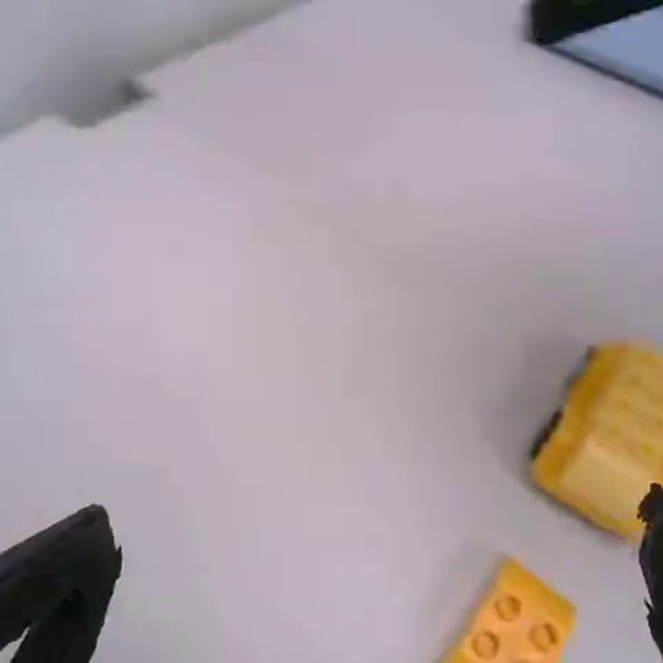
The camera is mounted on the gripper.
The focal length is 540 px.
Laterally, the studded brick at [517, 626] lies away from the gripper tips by 5.2 cm to the right.
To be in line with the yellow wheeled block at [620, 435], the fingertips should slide 10.6 cm to the right.
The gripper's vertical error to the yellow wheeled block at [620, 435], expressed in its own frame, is 6.9 cm down.
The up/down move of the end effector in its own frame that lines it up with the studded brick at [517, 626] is 11.3 cm down.
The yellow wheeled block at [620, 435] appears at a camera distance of 23.4 cm.
